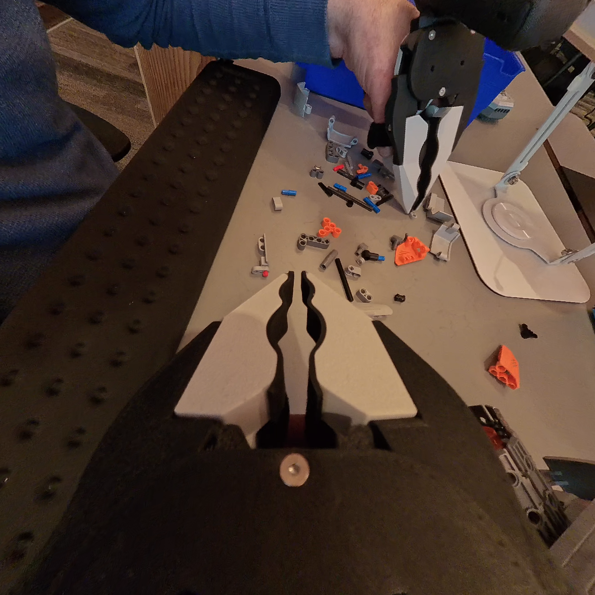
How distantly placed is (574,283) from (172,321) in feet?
1.515

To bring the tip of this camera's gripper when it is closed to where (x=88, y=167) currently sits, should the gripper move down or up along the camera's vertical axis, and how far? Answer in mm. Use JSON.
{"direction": "up", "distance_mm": 106}

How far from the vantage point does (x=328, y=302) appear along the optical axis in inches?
4.12

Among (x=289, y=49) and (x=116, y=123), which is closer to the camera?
(x=289, y=49)

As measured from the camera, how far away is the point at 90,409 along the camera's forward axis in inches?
5.50

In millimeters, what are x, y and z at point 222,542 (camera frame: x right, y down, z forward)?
(-12, 40, 41)

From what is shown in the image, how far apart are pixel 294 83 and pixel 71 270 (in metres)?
0.401

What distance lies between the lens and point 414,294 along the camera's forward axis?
10.07 inches

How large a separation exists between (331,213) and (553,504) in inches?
10.38

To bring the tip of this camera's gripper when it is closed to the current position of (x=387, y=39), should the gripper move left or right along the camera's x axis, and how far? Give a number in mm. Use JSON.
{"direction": "right", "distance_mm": 79}

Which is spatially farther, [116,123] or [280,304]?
[116,123]

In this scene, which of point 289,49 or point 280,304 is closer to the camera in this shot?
point 280,304

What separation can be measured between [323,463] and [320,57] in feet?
1.168

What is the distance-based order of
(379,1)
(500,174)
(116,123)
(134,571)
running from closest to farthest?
1. (134,571)
2. (379,1)
3. (500,174)
4. (116,123)

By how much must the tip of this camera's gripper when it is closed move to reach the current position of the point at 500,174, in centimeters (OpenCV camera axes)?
(31.9, -17.9, 24.1)

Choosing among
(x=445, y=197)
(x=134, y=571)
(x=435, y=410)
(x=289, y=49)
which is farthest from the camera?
(x=445, y=197)

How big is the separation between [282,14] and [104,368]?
340 millimetres

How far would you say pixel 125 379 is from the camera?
150 mm

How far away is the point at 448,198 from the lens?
336mm

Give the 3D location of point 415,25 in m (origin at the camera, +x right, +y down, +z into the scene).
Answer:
(0.092, -0.214, 0.196)

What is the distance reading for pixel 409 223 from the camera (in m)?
0.301

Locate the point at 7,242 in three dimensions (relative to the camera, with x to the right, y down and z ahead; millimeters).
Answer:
(-193, -37, 166)

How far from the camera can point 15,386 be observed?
13.7 cm

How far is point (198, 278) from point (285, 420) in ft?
0.413

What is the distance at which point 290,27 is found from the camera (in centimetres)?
24.4

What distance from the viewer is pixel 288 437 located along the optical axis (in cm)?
17.4

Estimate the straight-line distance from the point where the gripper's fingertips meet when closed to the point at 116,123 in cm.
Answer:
175.1
